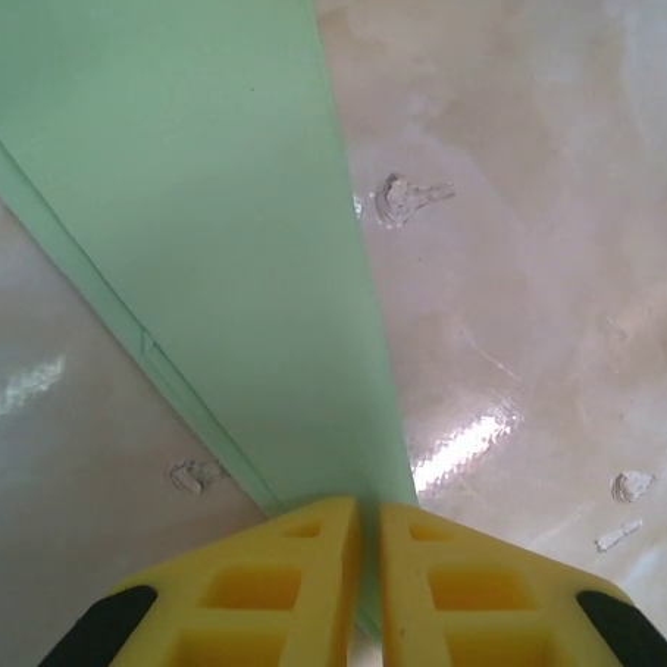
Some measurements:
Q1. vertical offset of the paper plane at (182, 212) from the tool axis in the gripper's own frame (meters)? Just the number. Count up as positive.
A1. 0.049

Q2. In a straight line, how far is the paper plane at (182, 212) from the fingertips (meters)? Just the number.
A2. 0.057

